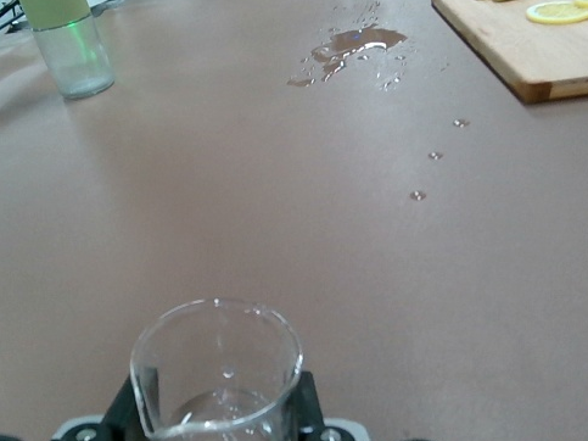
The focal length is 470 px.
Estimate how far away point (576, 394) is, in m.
0.178
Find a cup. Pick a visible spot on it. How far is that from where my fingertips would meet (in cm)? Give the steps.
Where the fingertips would meet: at (224, 396), depth ~ 16.4 cm
Cup: at (216, 368), depth ~ 17.3 cm
Forward = object depth - fingertip depth = 17.3 - 16.4 = 0.9 cm
Right of the fingertips ~ -0.3 cm
Down from the fingertips ~ -0.7 cm
Total distance = sqrt(forward**2 + right**2 + down**2) = sqrt(0.9**2 + (-0.3)**2 + (-0.7)**2) = 1.2 cm
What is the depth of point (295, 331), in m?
0.227
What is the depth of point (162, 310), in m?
0.255
